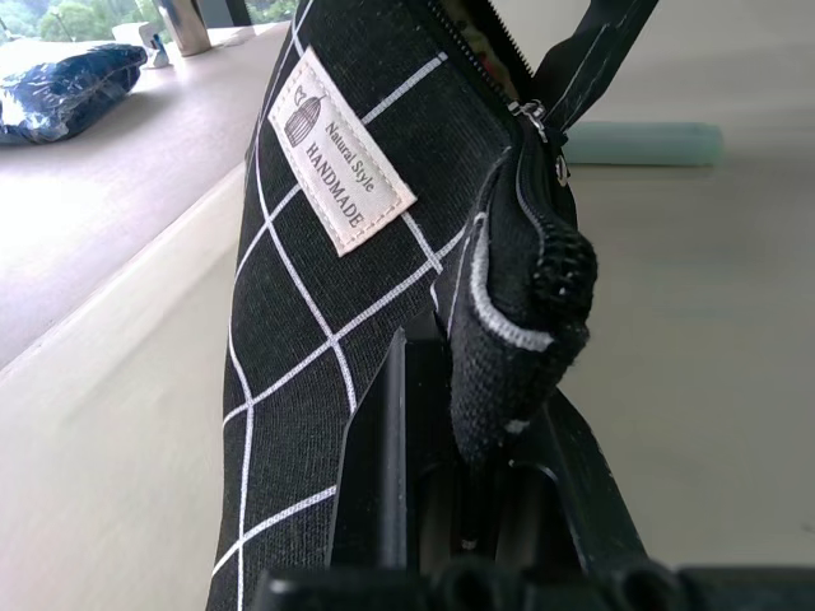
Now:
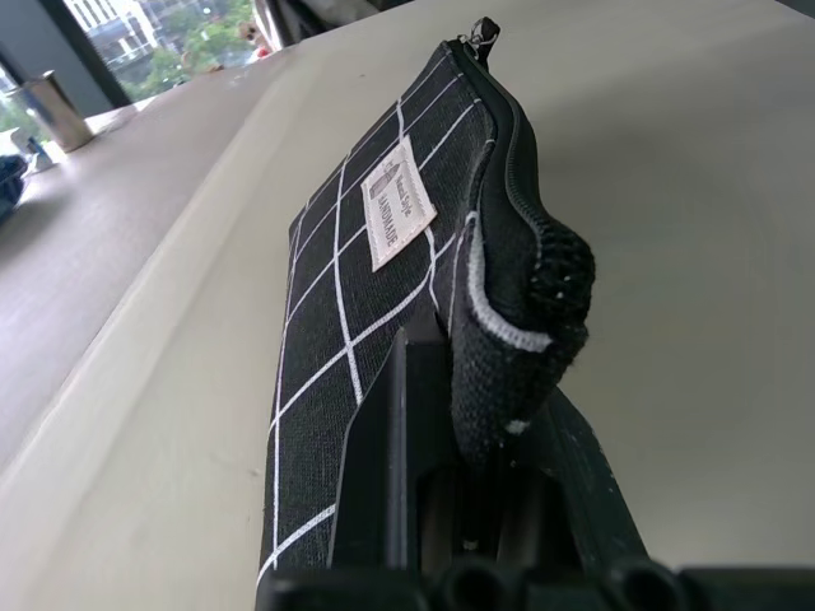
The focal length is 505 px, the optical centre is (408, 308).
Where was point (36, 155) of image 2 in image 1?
[156, 52]
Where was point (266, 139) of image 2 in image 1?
hidden
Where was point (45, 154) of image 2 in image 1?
[164, 53]
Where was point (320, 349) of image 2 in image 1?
moved
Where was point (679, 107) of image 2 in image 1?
[776, 155]
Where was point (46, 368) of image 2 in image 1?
[122, 240]
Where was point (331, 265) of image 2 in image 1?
moved
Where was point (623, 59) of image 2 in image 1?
[737, 95]
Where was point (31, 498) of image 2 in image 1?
[86, 342]
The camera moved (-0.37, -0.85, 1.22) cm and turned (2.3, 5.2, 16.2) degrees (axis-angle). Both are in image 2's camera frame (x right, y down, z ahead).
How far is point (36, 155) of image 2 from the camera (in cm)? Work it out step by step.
Match in image 1: (156, 52)
Lens distortion: too large to triangulate
Estimated depth ≈ 55.1 cm
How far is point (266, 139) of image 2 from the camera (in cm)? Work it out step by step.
Match in image 1: hidden, so can't triangulate
Estimated depth ≈ 39.3 cm
